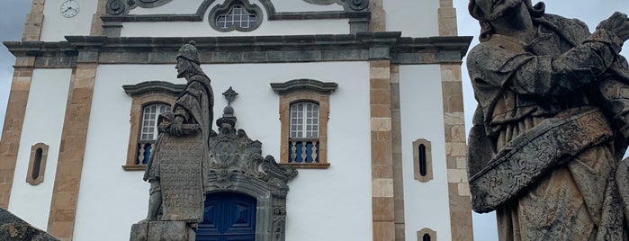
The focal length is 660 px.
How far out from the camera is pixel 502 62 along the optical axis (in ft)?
9.96

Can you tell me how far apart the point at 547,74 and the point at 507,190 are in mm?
538

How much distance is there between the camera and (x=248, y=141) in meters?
14.6

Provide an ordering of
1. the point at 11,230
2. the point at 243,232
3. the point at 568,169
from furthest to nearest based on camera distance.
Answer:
the point at 243,232 → the point at 11,230 → the point at 568,169

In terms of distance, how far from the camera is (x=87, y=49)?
619 inches

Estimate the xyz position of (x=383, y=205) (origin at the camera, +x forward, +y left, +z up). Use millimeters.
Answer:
(13875, -1459, -1791)

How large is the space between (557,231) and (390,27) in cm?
1366

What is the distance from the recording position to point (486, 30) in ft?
10.9

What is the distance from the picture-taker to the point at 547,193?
2775 mm

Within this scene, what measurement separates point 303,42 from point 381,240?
4.92 m

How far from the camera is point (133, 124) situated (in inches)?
595

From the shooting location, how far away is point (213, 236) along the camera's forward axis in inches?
556

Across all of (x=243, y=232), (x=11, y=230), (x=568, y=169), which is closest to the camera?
(x=568, y=169)

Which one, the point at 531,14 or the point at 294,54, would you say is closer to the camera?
the point at 531,14

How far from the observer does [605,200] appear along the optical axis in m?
2.71

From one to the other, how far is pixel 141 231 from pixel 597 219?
18.7 feet

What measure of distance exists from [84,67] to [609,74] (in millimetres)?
14419

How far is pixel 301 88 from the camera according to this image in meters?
15.1

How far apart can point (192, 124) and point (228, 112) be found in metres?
7.18

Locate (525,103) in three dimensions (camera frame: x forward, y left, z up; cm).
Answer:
(299, -95, 8)

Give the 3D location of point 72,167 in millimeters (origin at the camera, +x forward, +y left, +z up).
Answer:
(14750, 5418, -1057)

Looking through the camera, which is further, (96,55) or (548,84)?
(96,55)
